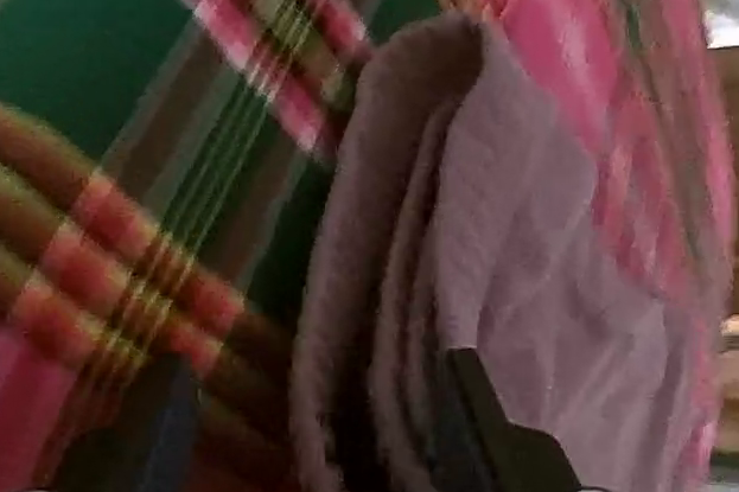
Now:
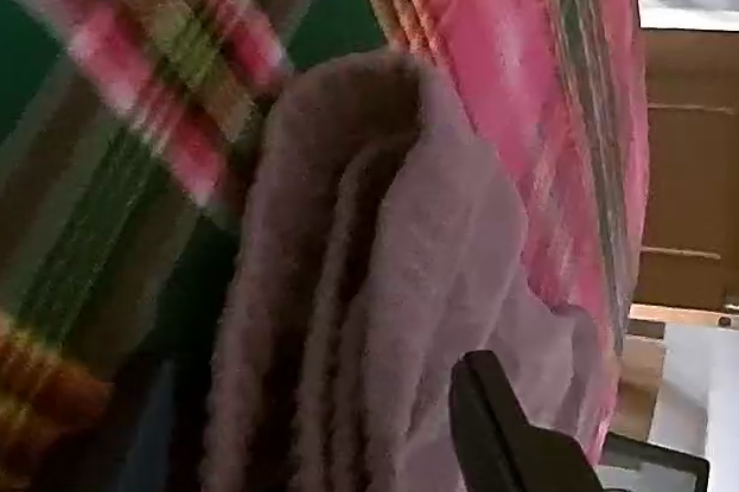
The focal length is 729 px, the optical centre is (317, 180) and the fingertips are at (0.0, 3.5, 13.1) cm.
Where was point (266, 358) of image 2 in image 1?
[360, 264]
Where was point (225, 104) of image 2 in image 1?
[322, 70]
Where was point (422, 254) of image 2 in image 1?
[486, 166]
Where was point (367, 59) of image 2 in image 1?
[438, 23]
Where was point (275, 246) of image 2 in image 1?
[365, 169]
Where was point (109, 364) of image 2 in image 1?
[239, 273]
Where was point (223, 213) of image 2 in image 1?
[325, 157]
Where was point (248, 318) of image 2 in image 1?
[339, 230]
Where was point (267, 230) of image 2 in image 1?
[358, 159]
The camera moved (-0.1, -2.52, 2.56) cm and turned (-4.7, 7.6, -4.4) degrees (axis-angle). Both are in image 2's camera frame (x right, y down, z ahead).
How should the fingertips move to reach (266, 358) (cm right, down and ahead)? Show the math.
In image 1: (360, 264)
Lens distortion: small
Corrected for the turn = (360, 264) rotated by (4.7, -7.6, 4.4) degrees = (259, 203)
Parallax in y = 203 - 358 = -155 px
Pixels from centre = 203 - 180 = 23 px
Depth = (focal length * move down - pixels from centre * move ahead) / parallax = (729 * (-2.52) - 23 * 2.56) / (-155) = (-1837.08 - 58.88) / (-155) = -1895.96 / (-155) = 12.2 cm
Right of the camera = (x - centre x) * depth / focal length = (266 - 317) * 12.2 / 729 = -0.9 cm
Down from the camera = (y - centre y) * depth / focal length = (358 - 180) * 12.2 / 729 = 3.0 cm
From the fingertips = (right, down, depth) - fingertips = (-0.9, 3.0, 12.2) - (0.0, 3.5, 13.1) = (-0.9, -0.5, -0.9) cm
Between the fingers? yes
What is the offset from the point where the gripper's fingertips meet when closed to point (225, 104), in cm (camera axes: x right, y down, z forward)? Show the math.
In image 1: (322, 70)
Lens distortion: small
Corrected for the turn = (322, 70) rotated by (4.7, -7.6, 4.4) degrees = (235, 4)
Parallax in y = 4 - 104 = -100 px
Pixels from centre = 4 - 180 = -176 px
Depth = (focal length * move down - pixels from centre * move ahead) / parallax = (729 * (-2.52) - (-176) * 2.56) / (-100) = (-1837.08 - (-450.56)) / (-100) = -1386.52 / (-100) = 13.9 cm
Right of the camera = (x - centre x) * depth / focal length = (225 - 317) * 13.9 / 729 = -1.8 cm
Down from the camera = (y - centre y) * depth / focal length = (104 - 180) * 13.9 / 729 = -1.4 cm
From the fingertips = (right, down, depth) - fingertips = (-1.8, -1.4, 13.9) - (0.0, 3.5, 13.1) = (-1.8, -4.9, 0.8) cm
Between the fingers? no
